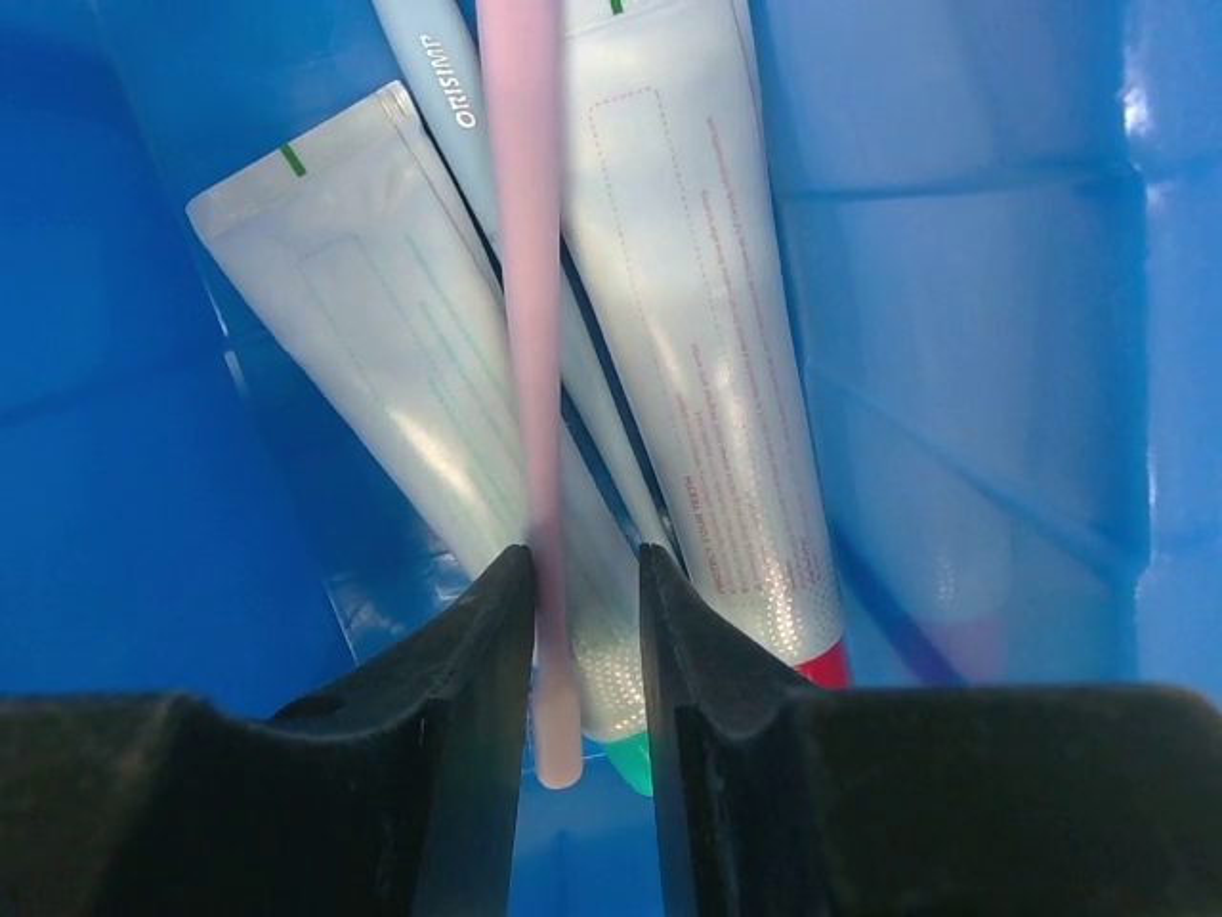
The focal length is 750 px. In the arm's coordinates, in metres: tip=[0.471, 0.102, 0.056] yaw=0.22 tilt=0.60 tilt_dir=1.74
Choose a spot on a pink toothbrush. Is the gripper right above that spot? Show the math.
Pink toothbrush: at (520, 29)
Where the gripper would land: (587, 547)
Error right in the picture ≈ -0.010 m
Error up in the picture ≈ 0.098 m
Picture right, in the arm's axes = (cos(yaw), sin(yaw)) = (cos(0.22), sin(0.22)) = (0.976, 0.218)
Picture up, in the arm's axes = (-sin(yaw), cos(yaw)) = (-0.218, 0.976)
Move = error right × picture right + error up × picture up = -0.010 × (0.976, 0.218) + 0.098 × (-0.218, 0.976) = (-0.031, 0.093) m
Target = tip + move = (0.471, 0.102) + (-0.031, 0.093) = (0.440, 0.195) m
Distance to move = √((-0.031)² + 0.093²) = 0.098 m
Lined up (within 0.02 m)? 0.098 ≥ 0.02, so no
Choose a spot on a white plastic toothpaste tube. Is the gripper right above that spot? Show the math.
White plastic toothpaste tube: at (669, 211)
Where the gripper would land: (587, 547)
Error right in the picture ≈ 0.018 m
Error up in the picture ≈ 0.067 m
Picture right, in the arm's axes = (cos(yaw), sin(yaw)) = (cos(0.22), sin(0.22)) = (0.976, 0.218)
Picture up, in the arm's axes = (-sin(yaw), cos(yaw)) = (-0.218, 0.976)
Move = error right × picture right + error up × picture up = 0.018 × (0.976, 0.218) + 0.067 × (-0.218, 0.976) = (0.003, 0.069) m
Target = tip + move = (0.471, 0.102) + (0.003, 0.069) = (0.474, 0.171) m
Distance to move = √(0.003² + 0.069²) = 0.069 m
Lined up (within 0.02 m)? 0.069 ≥ 0.02, so no
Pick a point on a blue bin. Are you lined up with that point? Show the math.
Blue bin: at (999, 167)
Where the gripper would land: (587, 547)
Error right in the picture ≈ 0.046 m
Error up in the picture ≈ 0.067 m
Picture right, in the arm's axes = (cos(yaw), sin(yaw)) = (cos(0.22), sin(0.22)) = (0.976, 0.218)
Picture up, in the arm's axes = (-sin(yaw), cos(yaw)) = (-0.218, 0.976)
Move = error right × picture right + error up × picture up = 0.046 × (0.976, 0.218) + 0.067 × (-0.218, 0.976) = (0.030, 0.075) m
Target = tip + move = (0.471, 0.102) + (0.030, 0.075) = (0.501, 0.177) m
Distance to move = √(0.030² + 0.075²) = 0.081 m
Lined up (within 0.02 m)? 0.081 ≥ 0.02, so no
